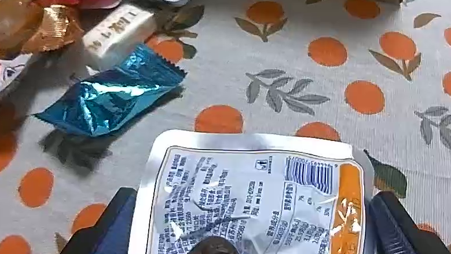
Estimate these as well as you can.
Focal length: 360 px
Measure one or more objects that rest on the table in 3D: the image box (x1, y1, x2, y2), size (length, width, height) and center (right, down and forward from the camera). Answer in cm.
1. blue foil candy: [35, 44, 186, 137]; [6.1, 3.2, 2.1]; [-5.0, -1.3, 15.2] cm

